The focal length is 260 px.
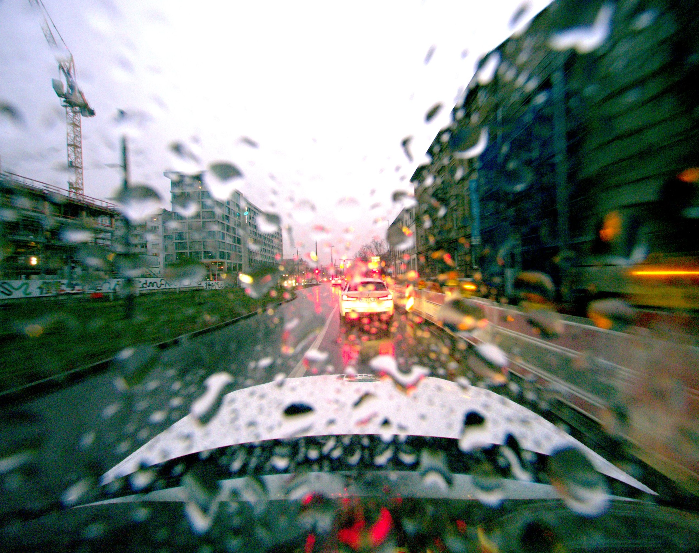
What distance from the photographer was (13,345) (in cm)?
711

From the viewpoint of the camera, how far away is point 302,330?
7.46 meters

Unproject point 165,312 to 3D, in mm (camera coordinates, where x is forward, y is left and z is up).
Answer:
(14512, 10465, -2056)

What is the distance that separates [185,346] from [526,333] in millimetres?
7131

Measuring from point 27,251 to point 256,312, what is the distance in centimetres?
5723

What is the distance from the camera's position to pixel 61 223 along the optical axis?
137 ft

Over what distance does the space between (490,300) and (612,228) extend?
1778mm

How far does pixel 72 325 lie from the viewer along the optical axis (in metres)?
11.7

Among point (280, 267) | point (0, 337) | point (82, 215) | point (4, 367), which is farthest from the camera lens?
point (82, 215)

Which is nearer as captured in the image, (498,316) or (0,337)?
(498,316)

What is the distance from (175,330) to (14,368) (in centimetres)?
308

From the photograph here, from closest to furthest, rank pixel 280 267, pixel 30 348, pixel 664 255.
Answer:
pixel 664 255 < pixel 30 348 < pixel 280 267

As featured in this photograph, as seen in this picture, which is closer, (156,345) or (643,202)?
(643,202)

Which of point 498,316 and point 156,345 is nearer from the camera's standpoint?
point 498,316

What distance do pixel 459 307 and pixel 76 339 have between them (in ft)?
33.4

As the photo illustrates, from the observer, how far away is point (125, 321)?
11714 millimetres

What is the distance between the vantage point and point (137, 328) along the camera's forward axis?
8860 mm

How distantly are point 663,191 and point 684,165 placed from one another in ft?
1.84

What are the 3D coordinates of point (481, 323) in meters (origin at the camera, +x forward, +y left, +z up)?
(5.31, -2.57, -0.97)

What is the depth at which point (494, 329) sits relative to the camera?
4303 mm

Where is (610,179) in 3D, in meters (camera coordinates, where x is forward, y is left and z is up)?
(3.10, -3.04, 1.12)

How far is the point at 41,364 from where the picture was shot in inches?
192

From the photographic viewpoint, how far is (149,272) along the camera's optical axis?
62744 millimetres
